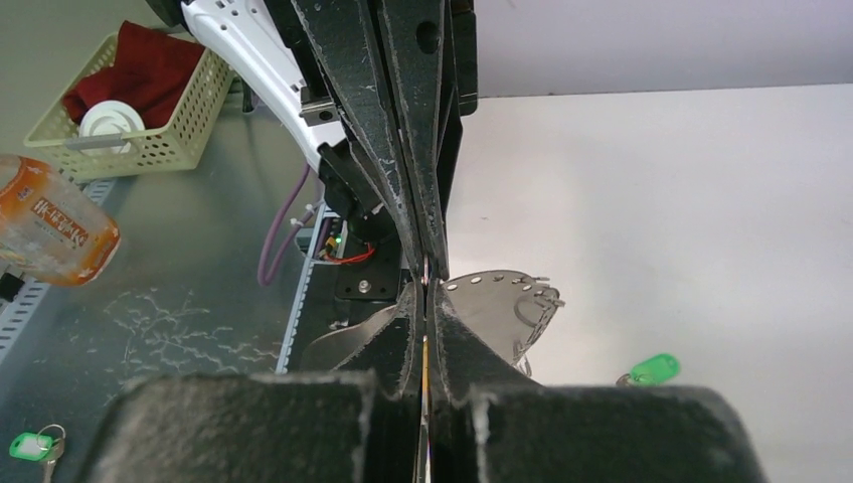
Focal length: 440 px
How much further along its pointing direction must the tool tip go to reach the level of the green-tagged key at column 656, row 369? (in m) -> approx. 0.080 metres
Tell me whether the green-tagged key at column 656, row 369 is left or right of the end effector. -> right
